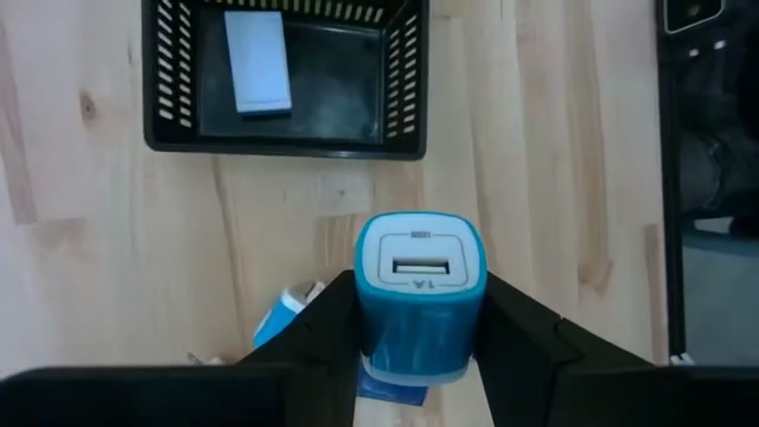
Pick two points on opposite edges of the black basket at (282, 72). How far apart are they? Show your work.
Actual span: about 15.5 cm
Opposite edges: (144, 80), (426, 80)
Apparent span = 426 - 144 = 282 px
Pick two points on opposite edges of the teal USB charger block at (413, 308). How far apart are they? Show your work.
Actual span: about 2.6 cm
Opposite edges: (361, 308), (480, 308)
Apparent span = 480 - 361 = 119 px
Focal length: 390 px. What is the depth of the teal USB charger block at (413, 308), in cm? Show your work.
Depth = focal length * actual span / apparent span = 390 * 2.6 / 119 = 8.5 cm
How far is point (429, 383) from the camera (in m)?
0.092
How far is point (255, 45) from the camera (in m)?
0.242
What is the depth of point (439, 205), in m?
0.298
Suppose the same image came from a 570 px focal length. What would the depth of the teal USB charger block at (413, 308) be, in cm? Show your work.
Depth = focal length * actual span / apparent span = 570 * 2.6 / 119 = 12.5 cm
